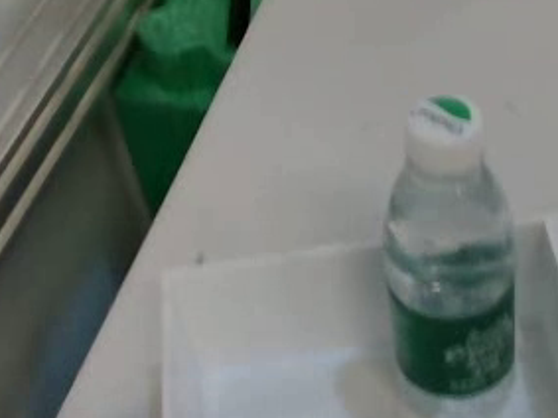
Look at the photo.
1. If the picture loses rows of pixels from its bottom, does the white cap @ (446, 123) outlast the bottle @ (450, 227)?
yes
2. Which is more likely to get stuck when fed through a small hole, the bottle @ (450, 227) or the white cap @ (446, 123)?
the bottle
3. Is a small cleared corner of the counter enough for the white cap @ (446, 123) if it's enough for the bottle @ (450, 227)?
yes
